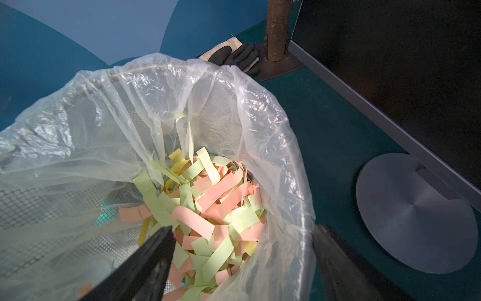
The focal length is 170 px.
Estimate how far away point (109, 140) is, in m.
0.177
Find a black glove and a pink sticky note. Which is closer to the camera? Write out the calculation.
Black glove: at (243, 57), depth ≈ 50.8 cm
Pink sticky note: at (183, 213), depth ≈ 26.0 cm
Compare the depths: 26.0 < 50.8
Answer: pink sticky note
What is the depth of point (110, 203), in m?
0.218
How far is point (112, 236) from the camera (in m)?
0.211
